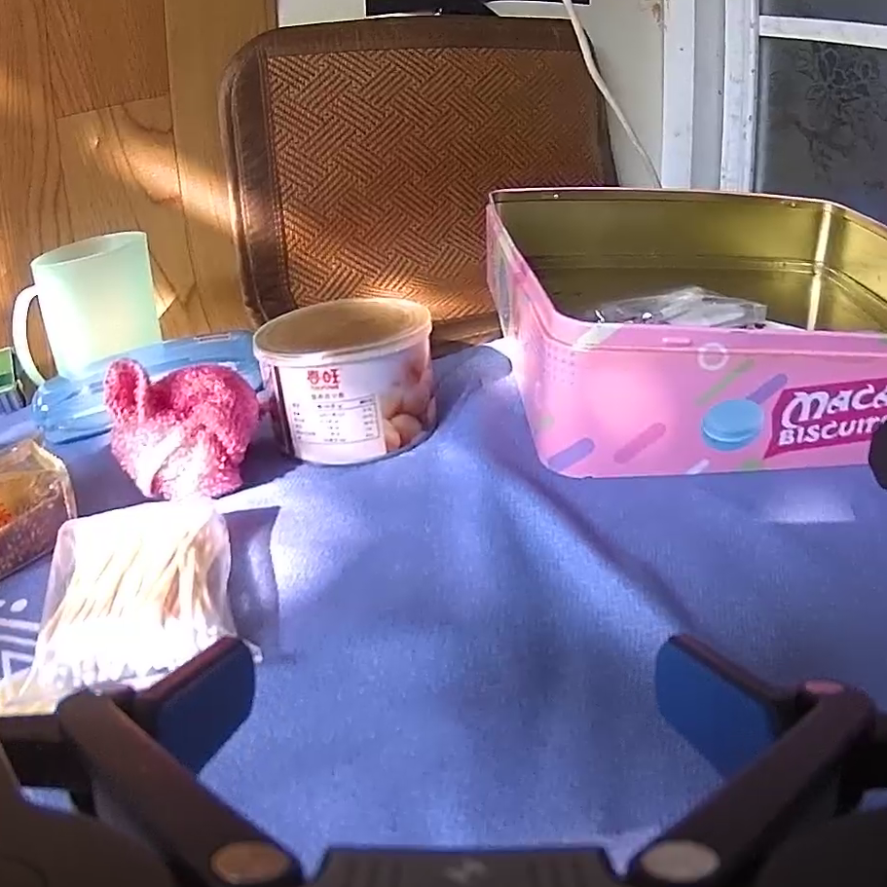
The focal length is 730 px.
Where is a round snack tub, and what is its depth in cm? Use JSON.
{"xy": [347, 384], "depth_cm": 31.3}
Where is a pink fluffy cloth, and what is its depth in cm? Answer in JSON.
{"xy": [181, 427], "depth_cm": 29.1}
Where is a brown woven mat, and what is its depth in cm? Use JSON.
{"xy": [420, 169], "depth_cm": 55.7}
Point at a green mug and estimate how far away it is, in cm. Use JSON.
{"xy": [93, 301], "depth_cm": 40.0}
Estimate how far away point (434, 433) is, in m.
0.35
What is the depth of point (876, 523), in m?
0.28
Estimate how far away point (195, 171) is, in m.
0.50
